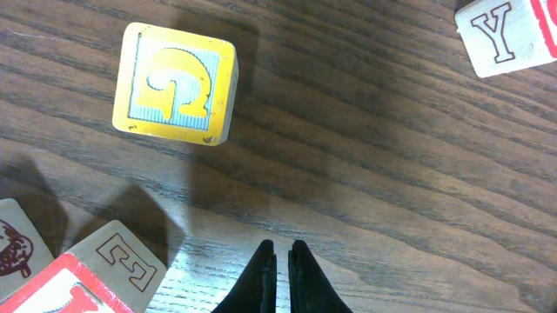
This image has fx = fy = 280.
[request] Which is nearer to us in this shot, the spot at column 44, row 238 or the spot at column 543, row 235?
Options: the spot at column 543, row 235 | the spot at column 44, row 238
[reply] the spot at column 44, row 238
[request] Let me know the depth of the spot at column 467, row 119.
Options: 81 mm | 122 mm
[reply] 122 mm
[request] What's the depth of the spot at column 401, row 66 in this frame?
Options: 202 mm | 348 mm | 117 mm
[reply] 117 mm
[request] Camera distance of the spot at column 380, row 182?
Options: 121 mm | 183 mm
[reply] 121 mm
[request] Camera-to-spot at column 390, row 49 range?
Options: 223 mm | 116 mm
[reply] 116 mm
